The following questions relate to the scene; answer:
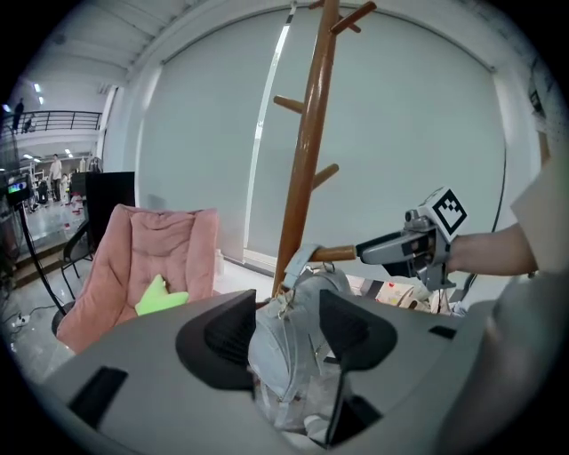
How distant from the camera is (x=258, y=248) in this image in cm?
78.4

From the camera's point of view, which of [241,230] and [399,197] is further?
[241,230]

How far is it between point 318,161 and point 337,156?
0.296 ft

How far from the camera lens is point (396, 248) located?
0.16 meters

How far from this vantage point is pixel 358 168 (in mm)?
549

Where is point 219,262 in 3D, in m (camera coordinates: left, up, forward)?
(0.417, -0.230, 0.768)

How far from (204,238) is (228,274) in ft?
1.34

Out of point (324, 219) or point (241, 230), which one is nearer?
point (324, 219)

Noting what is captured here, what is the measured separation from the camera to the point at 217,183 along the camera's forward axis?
77.8cm

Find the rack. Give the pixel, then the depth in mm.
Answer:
(308, 150), 161 mm

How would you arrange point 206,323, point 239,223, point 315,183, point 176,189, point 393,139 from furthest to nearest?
point 176,189, point 239,223, point 393,139, point 315,183, point 206,323

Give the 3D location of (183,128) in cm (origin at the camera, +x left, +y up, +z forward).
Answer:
(82.5, 78.5, 77.9)

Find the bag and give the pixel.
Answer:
(289,351)

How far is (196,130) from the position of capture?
744mm

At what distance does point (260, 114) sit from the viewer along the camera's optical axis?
602mm

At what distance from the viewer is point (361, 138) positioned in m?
0.51

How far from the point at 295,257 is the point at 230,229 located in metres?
0.75

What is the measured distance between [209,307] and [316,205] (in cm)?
63.6

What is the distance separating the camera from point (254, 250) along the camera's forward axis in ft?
2.61
